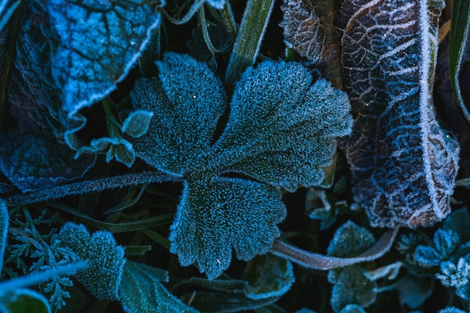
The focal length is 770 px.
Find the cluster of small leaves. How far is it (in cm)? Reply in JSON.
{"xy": [40, 254], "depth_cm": 16.3}
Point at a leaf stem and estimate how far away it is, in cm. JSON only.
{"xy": [90, 186], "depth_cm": 16.9}
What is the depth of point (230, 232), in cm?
17.0
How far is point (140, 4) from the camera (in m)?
0.150
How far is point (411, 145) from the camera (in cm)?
17.2
